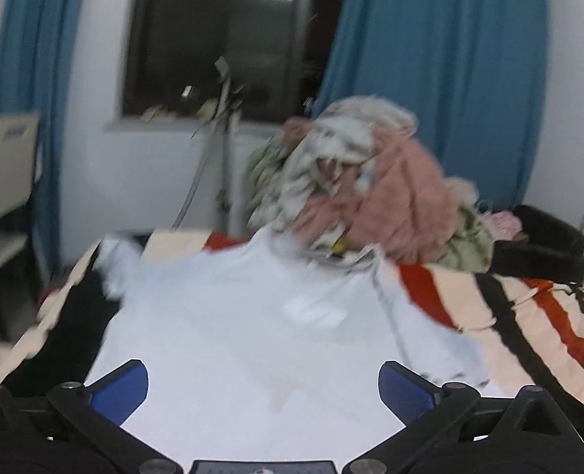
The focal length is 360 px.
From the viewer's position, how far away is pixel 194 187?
4.971 feet

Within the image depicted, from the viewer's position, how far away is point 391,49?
164.9 cm

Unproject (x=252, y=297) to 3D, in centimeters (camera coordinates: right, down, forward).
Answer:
(-6.4, 9.7, 57.7)

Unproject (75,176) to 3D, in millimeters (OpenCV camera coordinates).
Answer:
(-1153, -358, 1675)

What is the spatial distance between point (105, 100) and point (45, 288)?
1.065 metres

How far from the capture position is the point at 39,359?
12.66 inches

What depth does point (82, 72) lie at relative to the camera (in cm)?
152.2

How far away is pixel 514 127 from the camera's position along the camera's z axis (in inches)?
72.72

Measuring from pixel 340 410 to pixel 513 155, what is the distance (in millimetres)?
2158

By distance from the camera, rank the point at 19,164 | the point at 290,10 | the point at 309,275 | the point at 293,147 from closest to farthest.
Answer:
the point at 309,275, the point at 19,164, the point at 293,147, the point at 290,10

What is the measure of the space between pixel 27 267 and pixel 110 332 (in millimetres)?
1297

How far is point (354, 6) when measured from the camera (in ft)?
5.041

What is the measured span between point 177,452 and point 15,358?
23.2 cm

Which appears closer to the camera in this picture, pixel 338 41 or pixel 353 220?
pixel 353 220

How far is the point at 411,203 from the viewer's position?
1.311 m

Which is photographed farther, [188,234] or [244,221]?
[244,221]

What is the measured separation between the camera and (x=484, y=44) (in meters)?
1.665

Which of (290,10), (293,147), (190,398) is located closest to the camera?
(190,398)

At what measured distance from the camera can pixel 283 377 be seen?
0.414m

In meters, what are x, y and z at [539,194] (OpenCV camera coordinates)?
(1.556, -0.314, 1.866)

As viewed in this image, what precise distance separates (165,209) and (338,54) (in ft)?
3.886

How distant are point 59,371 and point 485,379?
56.6 centimetres
